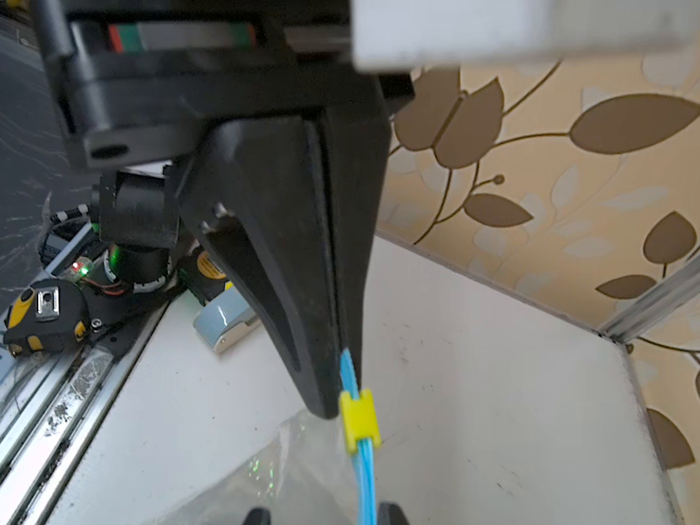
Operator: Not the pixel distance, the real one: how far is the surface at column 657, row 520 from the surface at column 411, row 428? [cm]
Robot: Around 35.6 centimeters.
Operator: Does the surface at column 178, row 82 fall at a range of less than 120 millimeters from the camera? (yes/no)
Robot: Yes.
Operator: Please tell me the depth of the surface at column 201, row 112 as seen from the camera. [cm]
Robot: Around 9.1 centimeters.
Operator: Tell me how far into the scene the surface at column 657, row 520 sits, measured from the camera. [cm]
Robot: Around 57.4 centimeters.
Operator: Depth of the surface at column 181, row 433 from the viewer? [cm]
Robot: Around 40.5 centimeters.
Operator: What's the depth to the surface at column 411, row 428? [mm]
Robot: Around 511 millimeters.
